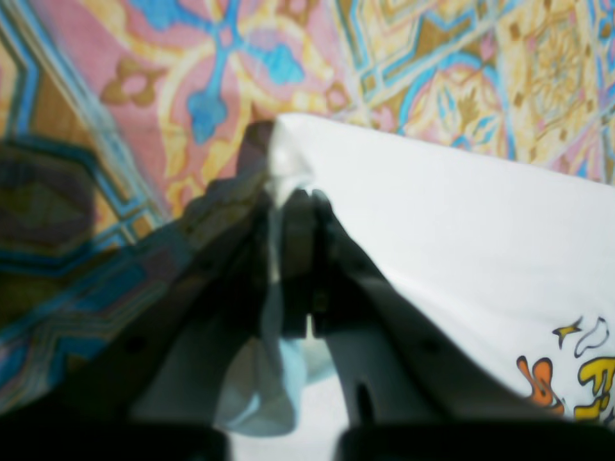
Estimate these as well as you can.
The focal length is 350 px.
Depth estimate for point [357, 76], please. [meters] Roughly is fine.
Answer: about 0.14 m
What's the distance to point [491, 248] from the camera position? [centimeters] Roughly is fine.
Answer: about 19 cm
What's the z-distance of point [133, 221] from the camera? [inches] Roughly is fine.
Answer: about 4 in
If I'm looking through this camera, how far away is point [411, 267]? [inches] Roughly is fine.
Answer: about 7 in
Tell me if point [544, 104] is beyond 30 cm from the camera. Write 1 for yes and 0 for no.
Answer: 0
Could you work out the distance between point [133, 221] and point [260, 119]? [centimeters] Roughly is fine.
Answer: about 6 cm
